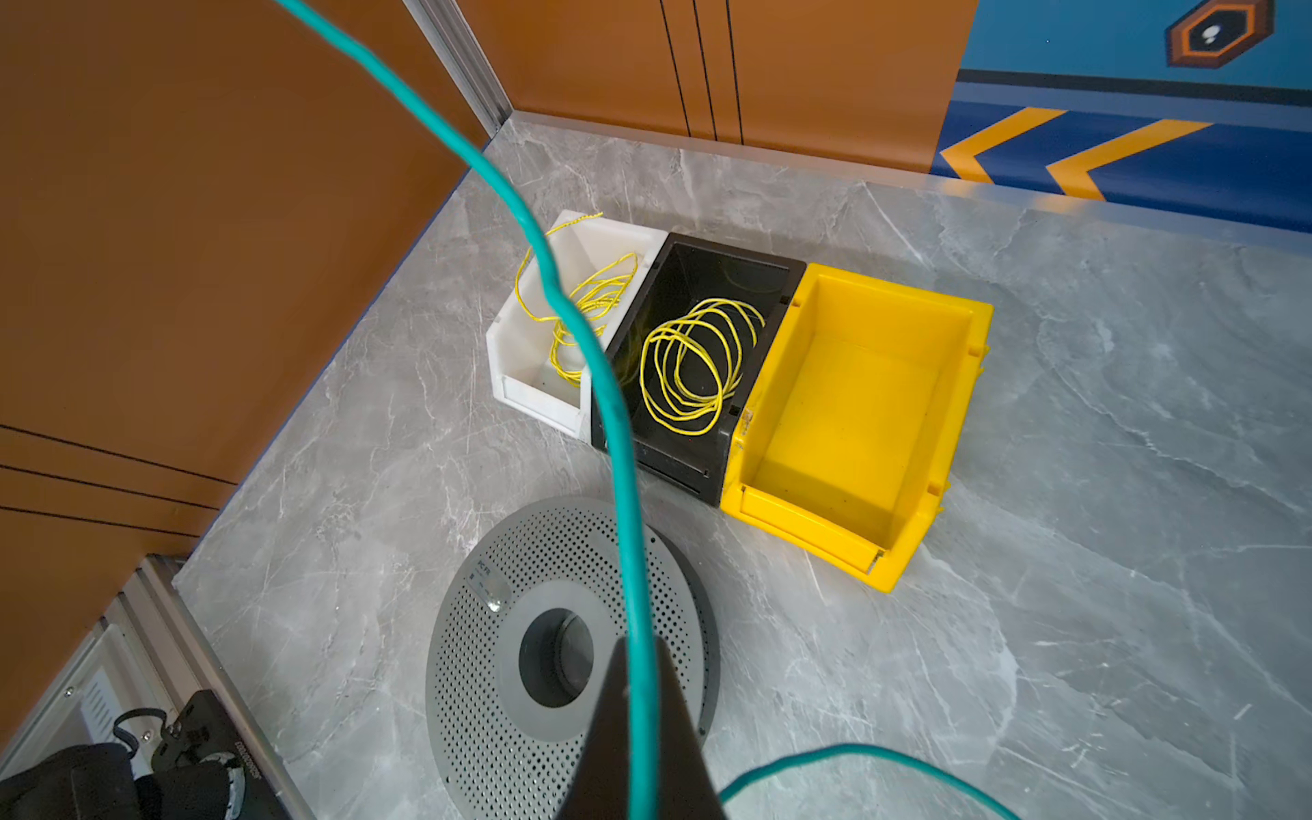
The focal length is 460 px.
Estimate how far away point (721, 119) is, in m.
0.538
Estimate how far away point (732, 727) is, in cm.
31.6
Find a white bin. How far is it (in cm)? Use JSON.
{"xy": [598, 240], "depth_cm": 44.8}
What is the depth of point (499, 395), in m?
0.446
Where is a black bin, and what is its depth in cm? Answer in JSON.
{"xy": [699, 268], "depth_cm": 40.5}
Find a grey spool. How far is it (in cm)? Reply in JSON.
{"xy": [530, 627], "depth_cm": 31.9}
